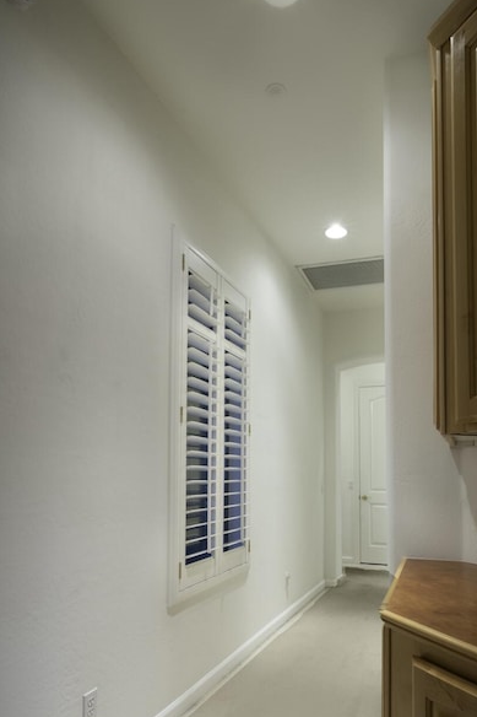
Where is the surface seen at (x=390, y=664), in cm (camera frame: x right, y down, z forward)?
(35, 71, 116)

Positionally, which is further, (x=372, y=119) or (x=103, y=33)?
(x=372, y=119)

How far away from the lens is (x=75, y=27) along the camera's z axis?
2138 millimetres

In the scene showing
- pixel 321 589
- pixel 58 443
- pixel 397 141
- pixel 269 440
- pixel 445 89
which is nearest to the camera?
pixel 445 89

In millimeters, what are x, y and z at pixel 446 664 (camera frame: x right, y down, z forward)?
(417, 613, 988)

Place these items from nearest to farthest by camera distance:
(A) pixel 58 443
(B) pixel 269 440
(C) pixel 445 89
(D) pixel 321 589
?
(C) pixel 445 89 → (A) pixel 58 443 → (B) pixel 269 440 → (D) pixel 321 589

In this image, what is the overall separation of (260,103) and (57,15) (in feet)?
3.08

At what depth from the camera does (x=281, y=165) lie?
3.17 metres

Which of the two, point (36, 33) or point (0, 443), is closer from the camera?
point (0, 443)

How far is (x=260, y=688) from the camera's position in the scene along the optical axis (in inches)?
107

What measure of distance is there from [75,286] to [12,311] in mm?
322

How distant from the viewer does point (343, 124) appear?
9.08 ft

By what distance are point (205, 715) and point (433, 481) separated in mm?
1604

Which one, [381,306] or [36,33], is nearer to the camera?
[36,33]

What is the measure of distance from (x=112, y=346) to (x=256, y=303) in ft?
5.65

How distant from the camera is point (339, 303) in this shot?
17.7 feet

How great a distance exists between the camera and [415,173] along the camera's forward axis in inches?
84.5

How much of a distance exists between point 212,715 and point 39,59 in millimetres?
2768

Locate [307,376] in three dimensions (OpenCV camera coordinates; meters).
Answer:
(0.64, 0.18, 4.90)

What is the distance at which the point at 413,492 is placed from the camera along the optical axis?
1958mm

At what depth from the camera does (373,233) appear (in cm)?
399

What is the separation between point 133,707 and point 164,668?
26cm

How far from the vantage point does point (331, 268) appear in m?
4.59
